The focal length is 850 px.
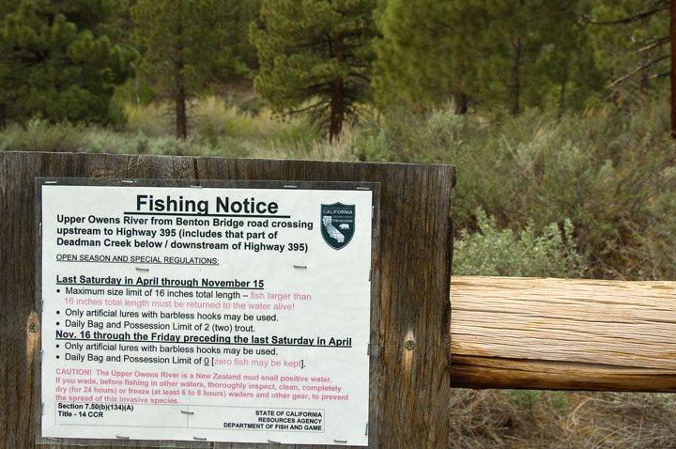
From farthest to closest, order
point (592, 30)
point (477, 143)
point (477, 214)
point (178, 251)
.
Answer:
point (592, 30)
point (477, 143)
point (477, 214)
point (178, 251)

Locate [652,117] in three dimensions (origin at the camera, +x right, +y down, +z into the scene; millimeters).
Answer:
(4052, -1372, 11029)

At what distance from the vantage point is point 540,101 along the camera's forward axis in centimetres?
1362

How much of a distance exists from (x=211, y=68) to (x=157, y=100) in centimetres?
929

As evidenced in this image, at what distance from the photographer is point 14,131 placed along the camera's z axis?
14823 mm

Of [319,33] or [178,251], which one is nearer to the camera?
[178,251]

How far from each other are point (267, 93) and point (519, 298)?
16985 millimetres

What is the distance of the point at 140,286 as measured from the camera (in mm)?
1552

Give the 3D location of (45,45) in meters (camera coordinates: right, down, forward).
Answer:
(-5.45, -3.33, 15.60)

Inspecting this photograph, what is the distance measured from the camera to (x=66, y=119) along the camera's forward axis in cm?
1509

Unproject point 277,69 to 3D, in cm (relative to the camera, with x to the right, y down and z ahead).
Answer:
(-129, -330, 1803)

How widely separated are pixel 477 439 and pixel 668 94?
11.5 m

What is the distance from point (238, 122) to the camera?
23738mm

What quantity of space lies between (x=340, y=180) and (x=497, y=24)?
39.7ft

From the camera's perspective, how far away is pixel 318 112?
19.1m

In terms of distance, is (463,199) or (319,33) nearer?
(463,199)

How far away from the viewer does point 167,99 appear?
27855 mm

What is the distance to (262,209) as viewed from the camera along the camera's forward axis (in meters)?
1.55

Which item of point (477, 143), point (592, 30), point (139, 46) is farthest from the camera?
point (139, 46)

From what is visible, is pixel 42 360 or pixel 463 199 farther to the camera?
pixel 463 199

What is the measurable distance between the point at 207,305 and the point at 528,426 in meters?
2.55

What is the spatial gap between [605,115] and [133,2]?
3259 centimetres

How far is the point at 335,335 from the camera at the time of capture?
5.18 feet
